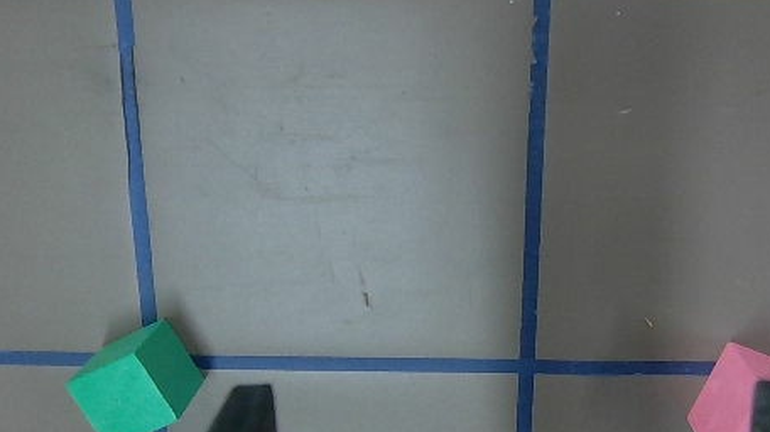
Which side of the green cube @ (135, 385), right or left as the camera sees it, would you poke so that it slides closer to the pink foam cube @ (721, 414)?

left

To shift the view from the green cube @ (135, 385) toward the pink foam cube @ (721, 414), should the camera pan left or right?

right

